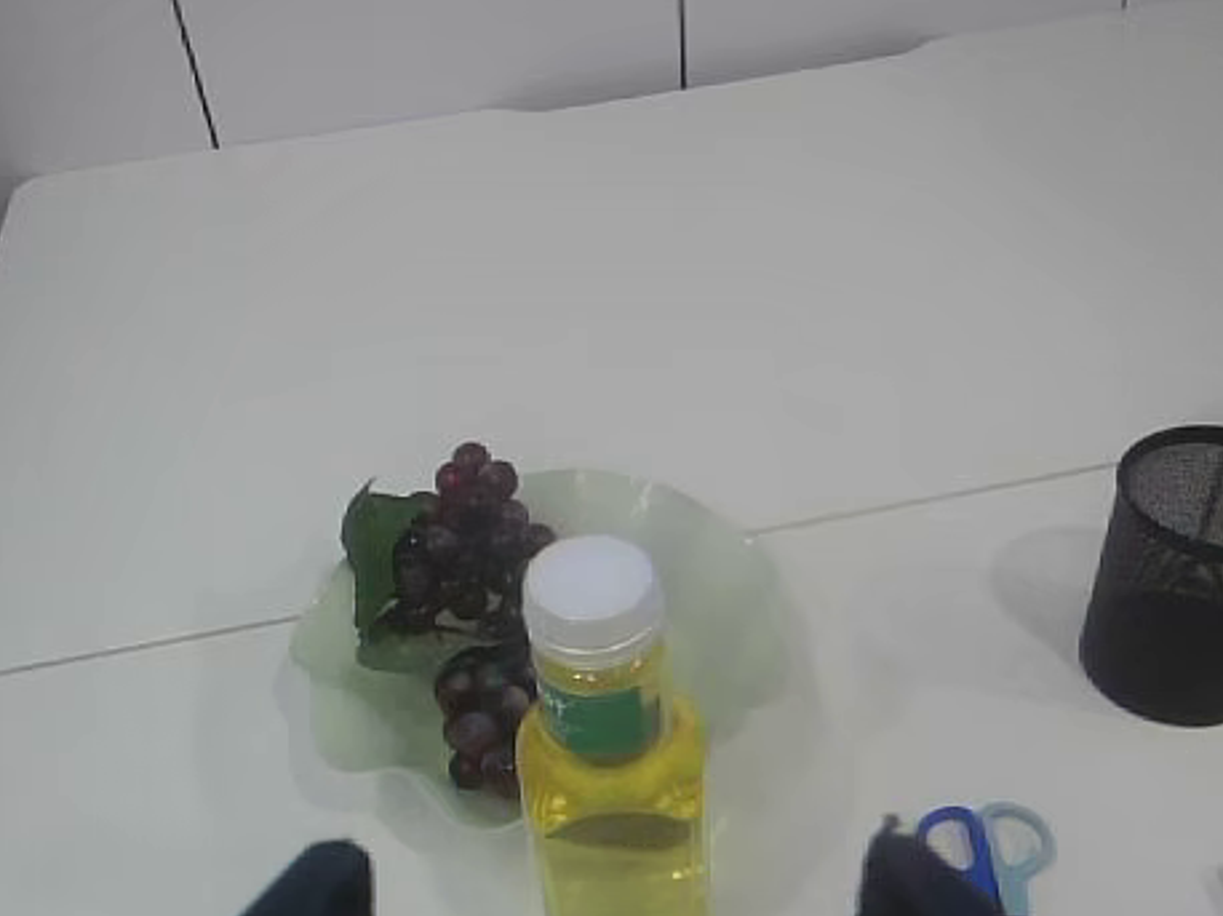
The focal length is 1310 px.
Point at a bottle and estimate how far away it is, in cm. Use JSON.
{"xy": [607, 746], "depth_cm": 39.8}
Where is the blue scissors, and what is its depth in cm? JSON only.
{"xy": [989, 850], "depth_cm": 53.2}
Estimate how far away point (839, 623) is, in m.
0.636
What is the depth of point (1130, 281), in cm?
83.6
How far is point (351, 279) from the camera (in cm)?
91.5
